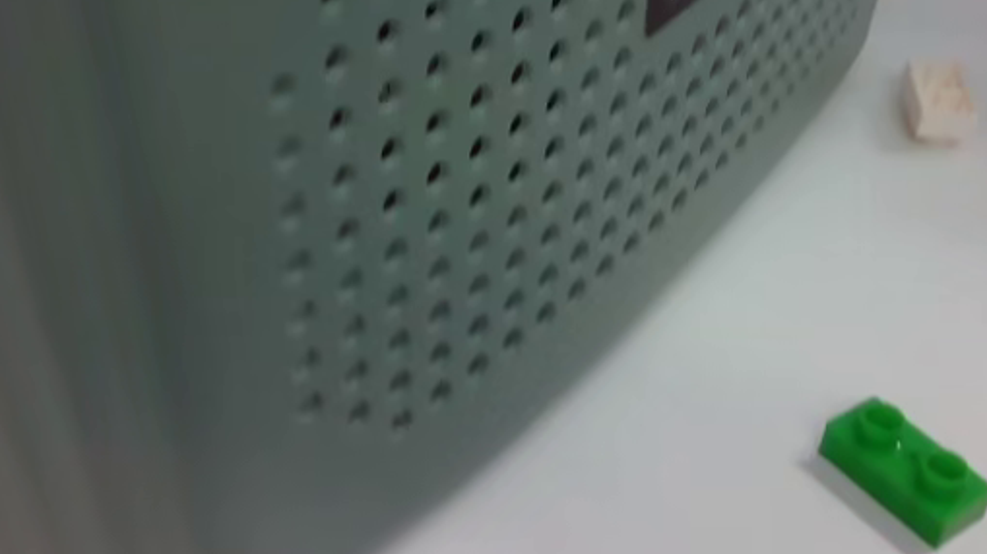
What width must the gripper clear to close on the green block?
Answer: 1.7 cm
